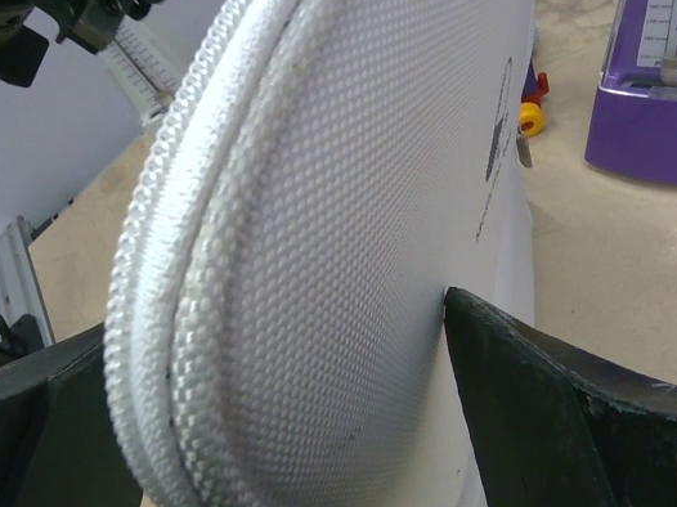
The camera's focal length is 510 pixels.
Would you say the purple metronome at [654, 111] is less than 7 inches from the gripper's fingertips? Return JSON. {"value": false}
